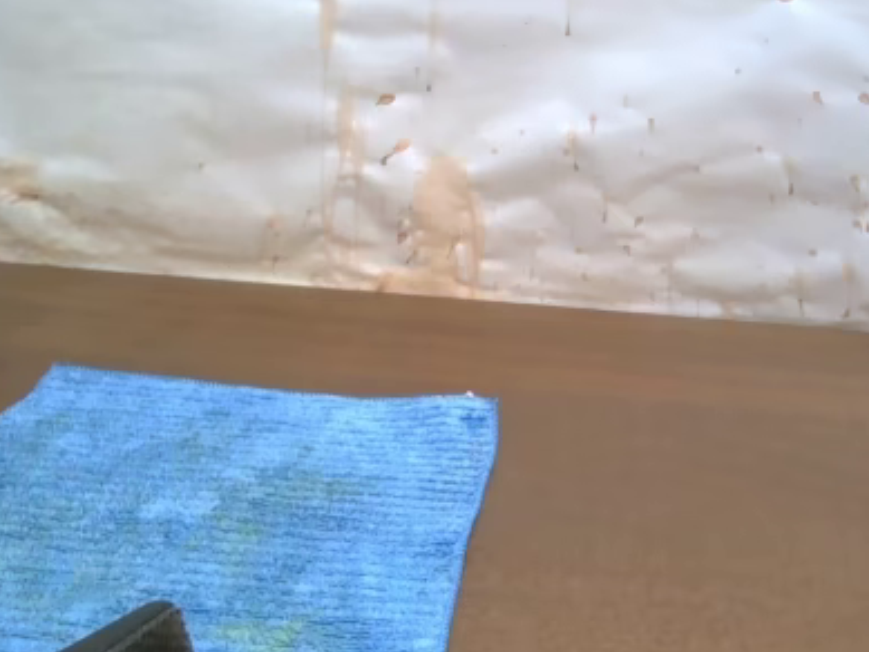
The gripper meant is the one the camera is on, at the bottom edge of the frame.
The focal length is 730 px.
Q1. How far left or right of the fingertips is the cloth at (262, 505), in centimetres? No need to be exact.
A1. left 15 centimeters

Q2. How far must the end effector move forward until its tips are level with the cloth at (262, 505), in centimetres? No need to be exact.
A2. around 23 centimeters

